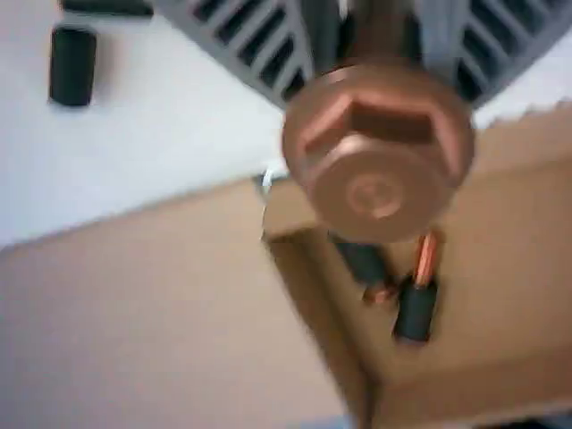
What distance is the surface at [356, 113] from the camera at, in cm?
The depth is 6.4 cm.
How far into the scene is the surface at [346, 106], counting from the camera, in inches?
Close to 2.5 in.
